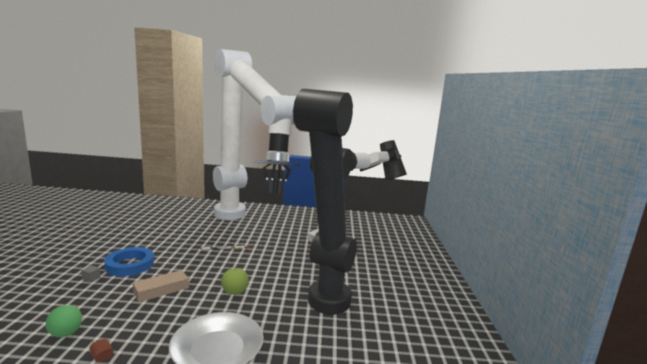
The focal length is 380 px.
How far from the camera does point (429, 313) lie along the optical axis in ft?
2.831

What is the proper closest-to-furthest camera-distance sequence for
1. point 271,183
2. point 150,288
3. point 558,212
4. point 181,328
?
1. point 558,212
2. point 181,328
3. point 150,288
4. point 271,183

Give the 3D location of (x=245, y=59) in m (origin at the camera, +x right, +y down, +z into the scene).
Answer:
(-0.244, -0.385, 1.186)

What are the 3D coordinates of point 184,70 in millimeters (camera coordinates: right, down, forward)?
(-770, -618, 2088)

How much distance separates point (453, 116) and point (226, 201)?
2.678ft

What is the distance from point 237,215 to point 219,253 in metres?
0.262

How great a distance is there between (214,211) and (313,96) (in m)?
0.816

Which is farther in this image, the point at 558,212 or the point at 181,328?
the point at 181,328

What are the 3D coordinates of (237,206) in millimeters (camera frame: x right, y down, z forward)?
(-304, 89, 1341)

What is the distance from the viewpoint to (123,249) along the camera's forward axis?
3.293ft

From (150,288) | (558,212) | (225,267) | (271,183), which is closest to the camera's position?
(558,212)

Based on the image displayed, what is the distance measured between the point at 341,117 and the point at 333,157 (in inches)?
3.20

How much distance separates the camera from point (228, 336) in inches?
29.00

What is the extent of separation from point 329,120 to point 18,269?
0.867 m

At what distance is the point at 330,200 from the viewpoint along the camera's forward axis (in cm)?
73.2

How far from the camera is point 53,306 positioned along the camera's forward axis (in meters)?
0.792

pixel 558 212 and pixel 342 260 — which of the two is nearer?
pixel 558 212

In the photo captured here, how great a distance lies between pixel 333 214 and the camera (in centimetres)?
75.0

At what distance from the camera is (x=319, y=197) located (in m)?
0.737

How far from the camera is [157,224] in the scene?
4.038ft

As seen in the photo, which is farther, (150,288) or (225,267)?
(225,267)

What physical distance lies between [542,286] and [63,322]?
0.863 m

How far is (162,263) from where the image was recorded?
99.3cm
